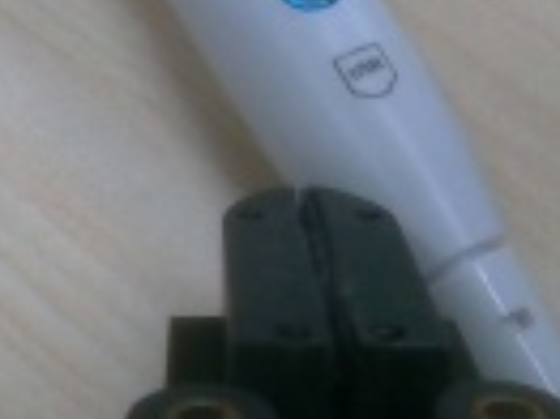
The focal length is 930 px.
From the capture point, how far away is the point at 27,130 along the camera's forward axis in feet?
0.440

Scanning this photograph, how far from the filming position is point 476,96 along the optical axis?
149 millimetres

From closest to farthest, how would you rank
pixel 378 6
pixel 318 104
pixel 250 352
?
pixel 250 352, pixel 318 104, pixel 378 6

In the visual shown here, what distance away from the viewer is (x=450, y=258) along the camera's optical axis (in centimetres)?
10.1

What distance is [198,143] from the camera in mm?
138

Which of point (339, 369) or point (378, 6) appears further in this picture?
point (378, 6)

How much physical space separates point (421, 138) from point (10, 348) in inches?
2.39

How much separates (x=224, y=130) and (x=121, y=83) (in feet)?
0.056

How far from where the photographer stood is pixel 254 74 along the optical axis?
11.8cm

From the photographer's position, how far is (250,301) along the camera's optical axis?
83mm

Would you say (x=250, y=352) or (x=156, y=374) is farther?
(x=156, y=374)

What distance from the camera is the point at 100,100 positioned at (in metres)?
0.138

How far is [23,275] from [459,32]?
80 millimetres

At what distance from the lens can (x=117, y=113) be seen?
5.41 inches

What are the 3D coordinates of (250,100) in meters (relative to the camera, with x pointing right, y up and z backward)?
(-0.004, 0.014, -0.120)

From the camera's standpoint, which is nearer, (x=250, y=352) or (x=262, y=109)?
(x=250, y=352)

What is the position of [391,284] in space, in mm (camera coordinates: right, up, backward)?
(10, -7, -86)

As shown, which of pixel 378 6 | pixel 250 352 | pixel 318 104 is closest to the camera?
pixel 250 352

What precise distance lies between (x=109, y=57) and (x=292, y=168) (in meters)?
0.044

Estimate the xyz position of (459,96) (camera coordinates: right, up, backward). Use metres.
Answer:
(0.028, 0.018, -0.149)

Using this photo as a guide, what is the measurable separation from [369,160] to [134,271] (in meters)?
0.042

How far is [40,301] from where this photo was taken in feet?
0.411
